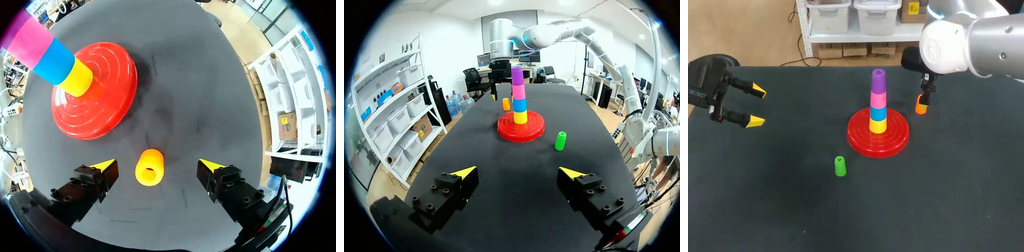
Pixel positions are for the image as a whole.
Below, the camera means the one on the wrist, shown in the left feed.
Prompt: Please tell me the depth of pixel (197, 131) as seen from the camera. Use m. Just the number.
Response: 0.149

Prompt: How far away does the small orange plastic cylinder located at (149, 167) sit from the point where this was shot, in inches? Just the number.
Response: 3.7

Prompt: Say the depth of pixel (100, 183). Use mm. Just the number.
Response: 66

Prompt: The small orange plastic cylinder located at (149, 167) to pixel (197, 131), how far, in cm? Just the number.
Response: 8.6

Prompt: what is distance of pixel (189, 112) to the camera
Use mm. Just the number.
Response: 150

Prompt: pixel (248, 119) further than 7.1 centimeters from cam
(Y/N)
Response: Y

